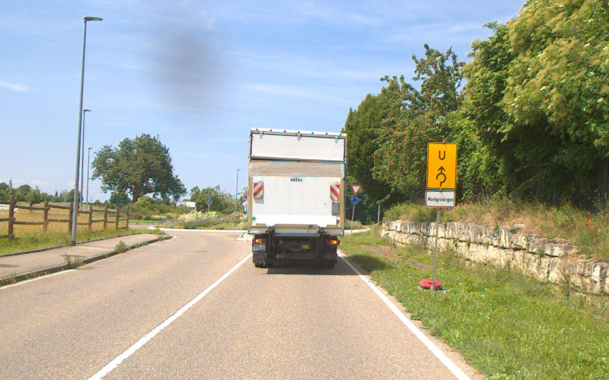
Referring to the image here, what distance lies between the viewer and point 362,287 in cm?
1608

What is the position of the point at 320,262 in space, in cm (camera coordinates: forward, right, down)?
(2092, 45, 199)

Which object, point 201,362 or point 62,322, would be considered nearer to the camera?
point 201,362

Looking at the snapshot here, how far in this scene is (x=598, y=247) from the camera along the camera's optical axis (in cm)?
1317

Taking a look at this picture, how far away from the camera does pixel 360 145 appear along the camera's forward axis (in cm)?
5293

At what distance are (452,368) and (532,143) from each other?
1326cm

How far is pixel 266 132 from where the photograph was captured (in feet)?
61.7

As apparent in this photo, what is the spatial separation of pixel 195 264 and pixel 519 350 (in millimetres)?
15231

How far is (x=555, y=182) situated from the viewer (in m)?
19.9

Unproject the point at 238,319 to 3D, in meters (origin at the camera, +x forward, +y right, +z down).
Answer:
(10.92, -0.98, 1.86)

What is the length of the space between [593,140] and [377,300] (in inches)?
255

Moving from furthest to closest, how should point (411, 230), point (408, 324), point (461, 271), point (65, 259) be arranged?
point (411, 230), point (65, 259), point (461, 271), point (408, 324)

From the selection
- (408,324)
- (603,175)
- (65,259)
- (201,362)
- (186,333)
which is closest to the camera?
(201,362)

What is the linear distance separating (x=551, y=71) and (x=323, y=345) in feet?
30.4

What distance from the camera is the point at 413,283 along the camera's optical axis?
15749 mm

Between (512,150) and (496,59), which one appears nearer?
(496,59)

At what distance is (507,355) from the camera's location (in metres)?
7.76

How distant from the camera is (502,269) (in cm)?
1730

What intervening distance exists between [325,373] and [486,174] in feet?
61.0

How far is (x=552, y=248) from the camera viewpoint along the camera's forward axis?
14580 millimetres

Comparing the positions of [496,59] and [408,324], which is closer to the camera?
[408,324]

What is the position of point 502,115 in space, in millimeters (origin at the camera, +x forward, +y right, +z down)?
(18822, 5122, -1841)

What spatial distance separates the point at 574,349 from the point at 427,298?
178 inches
